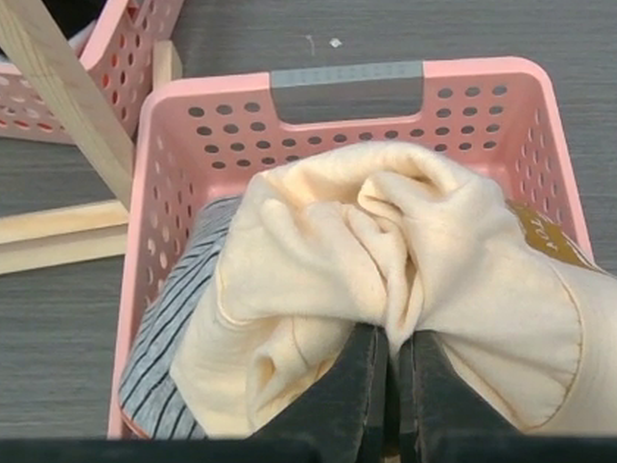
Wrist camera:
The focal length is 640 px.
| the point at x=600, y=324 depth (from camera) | 5.5 inches |
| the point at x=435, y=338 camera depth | 5.0 inches |
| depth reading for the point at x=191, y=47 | 18.4 inches |
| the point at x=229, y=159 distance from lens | 15.2 inches |
